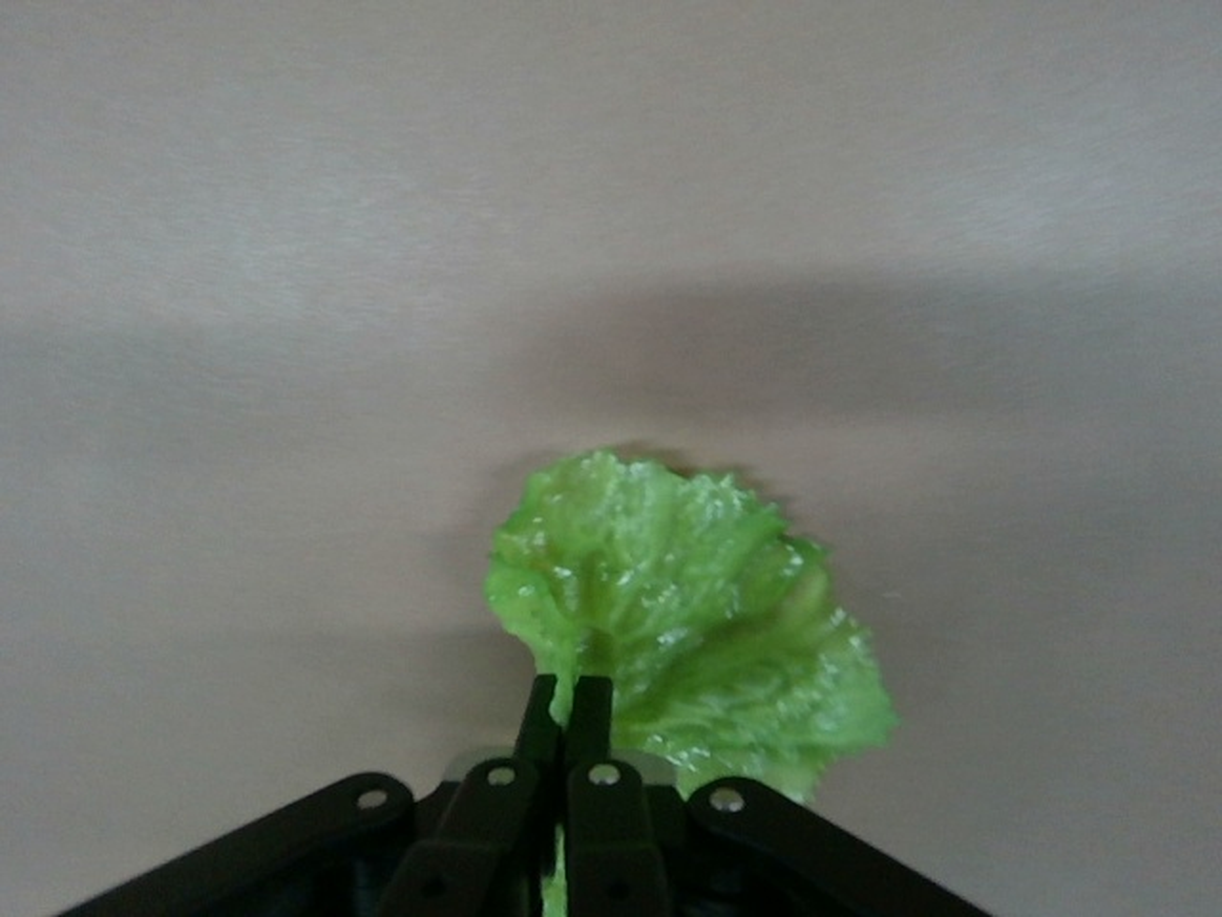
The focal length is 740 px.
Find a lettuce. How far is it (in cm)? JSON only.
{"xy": [642, 574], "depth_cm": 15.9}
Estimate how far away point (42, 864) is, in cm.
19.9
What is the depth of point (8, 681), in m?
0.187
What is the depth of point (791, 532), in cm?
17.5
